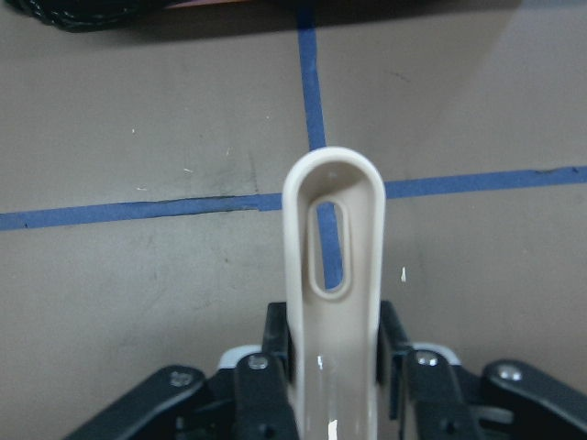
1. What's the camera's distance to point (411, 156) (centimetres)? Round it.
25 centimetres.
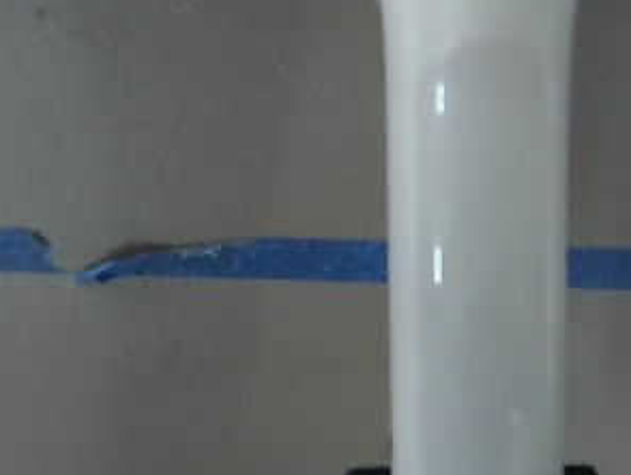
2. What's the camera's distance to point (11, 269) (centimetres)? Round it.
20 centimetres.
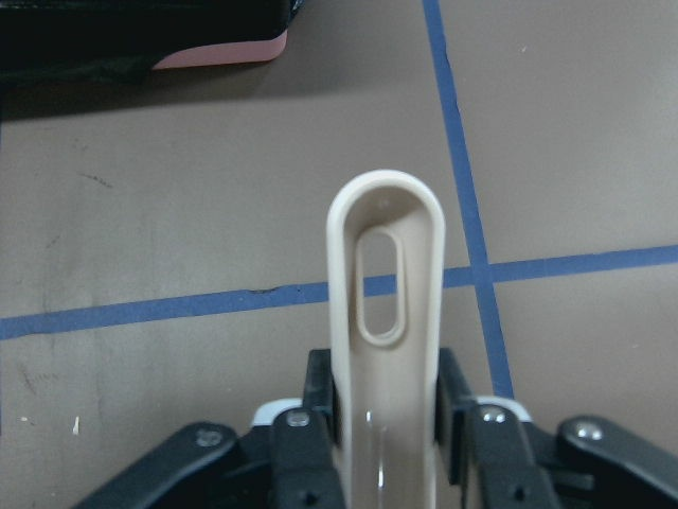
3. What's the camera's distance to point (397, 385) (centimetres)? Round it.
15 centimetres.
